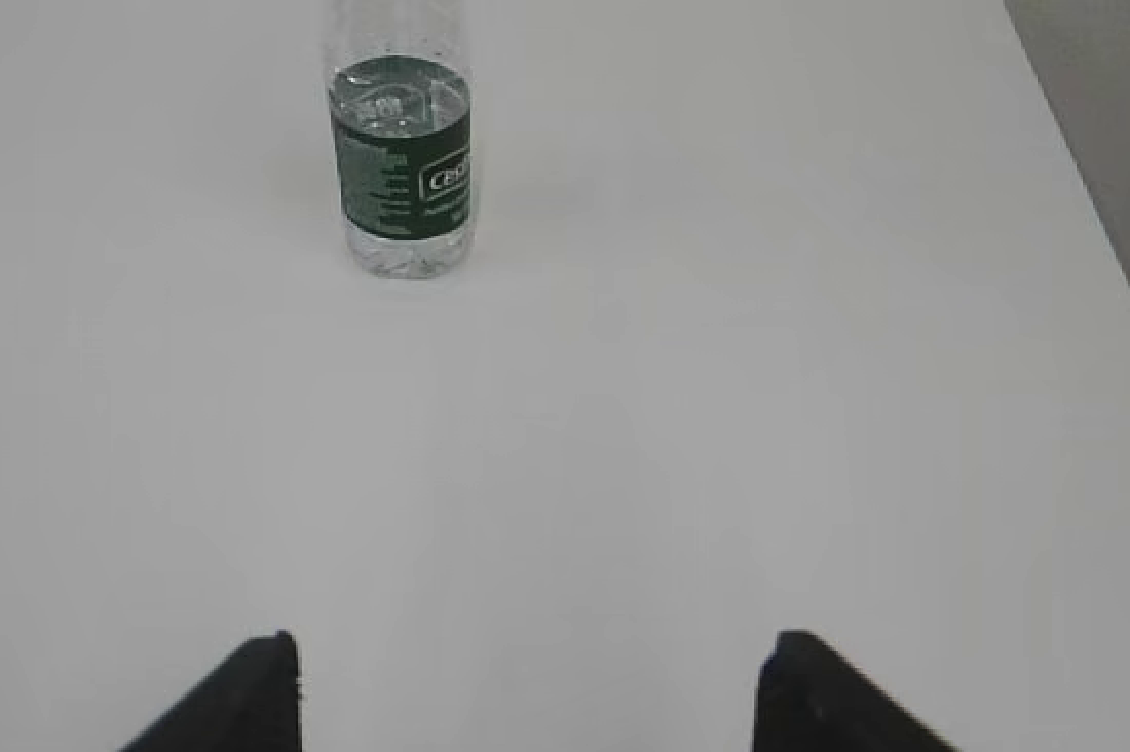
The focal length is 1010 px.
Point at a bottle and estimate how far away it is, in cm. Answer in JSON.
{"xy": [395, 52], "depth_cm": 39.4}
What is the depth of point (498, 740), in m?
0.340
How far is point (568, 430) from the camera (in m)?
0.424
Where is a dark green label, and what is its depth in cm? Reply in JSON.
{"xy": [405, 185], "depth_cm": 42.9}
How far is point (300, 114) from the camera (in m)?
0.547
